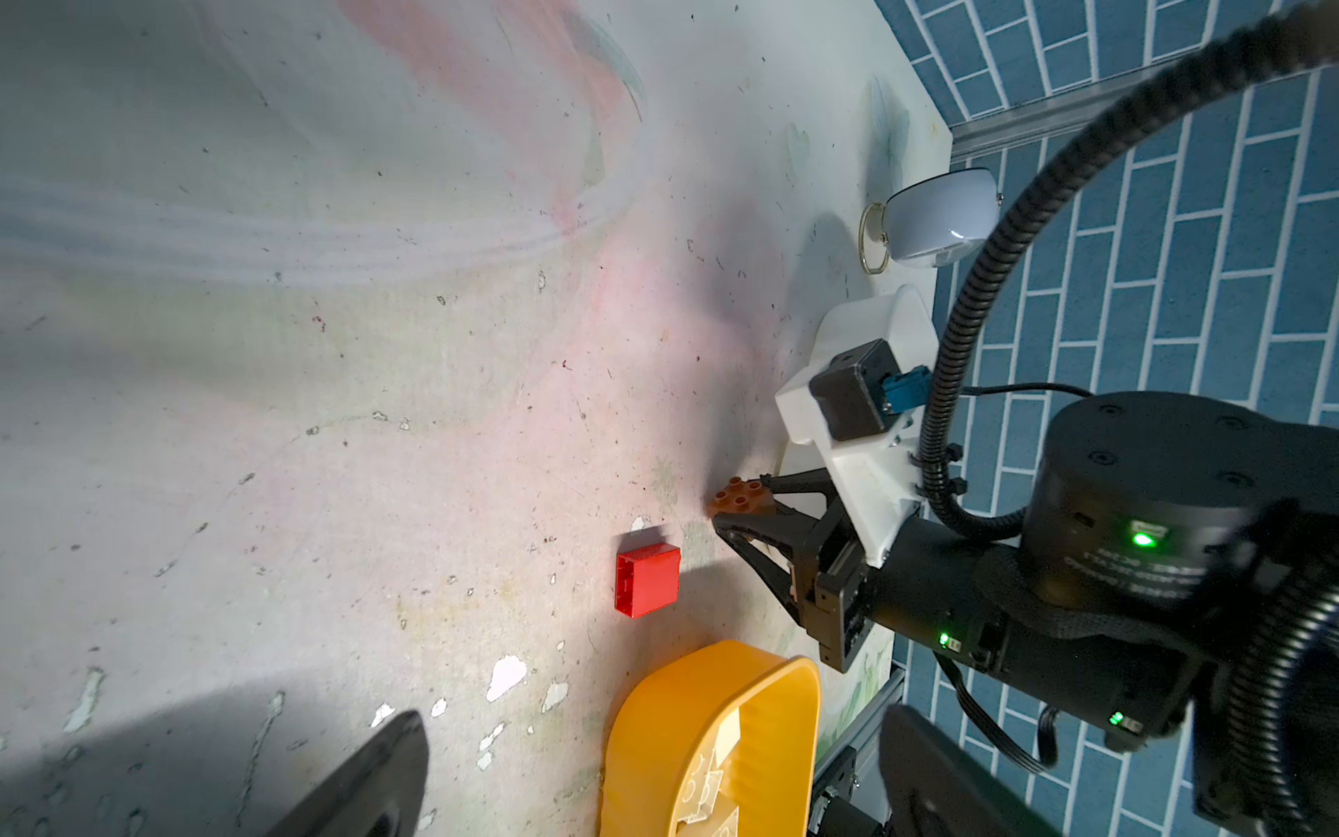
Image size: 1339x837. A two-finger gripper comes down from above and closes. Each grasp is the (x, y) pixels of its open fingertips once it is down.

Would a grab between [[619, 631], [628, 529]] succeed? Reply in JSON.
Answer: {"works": true}

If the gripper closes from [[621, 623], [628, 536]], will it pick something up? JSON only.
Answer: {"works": true}

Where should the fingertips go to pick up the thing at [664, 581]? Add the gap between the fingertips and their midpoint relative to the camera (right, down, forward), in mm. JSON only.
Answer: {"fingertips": [[653, 520], [655, 614]], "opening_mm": 57, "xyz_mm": [1, 64, 287]}

